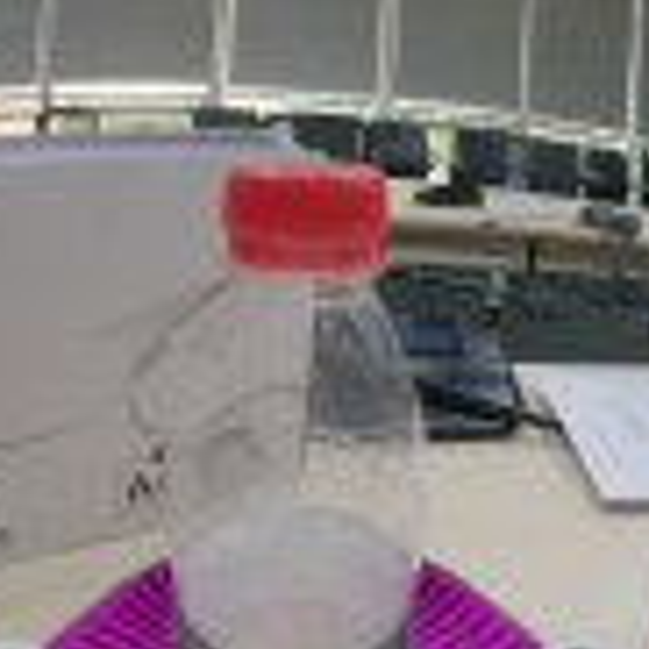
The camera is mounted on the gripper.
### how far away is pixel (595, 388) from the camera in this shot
About 21.8 inches.

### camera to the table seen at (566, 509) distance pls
About 15.5 inches.

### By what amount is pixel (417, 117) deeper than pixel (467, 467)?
About 181.7 inches.

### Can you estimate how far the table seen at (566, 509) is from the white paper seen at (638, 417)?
About 6.5 inches.

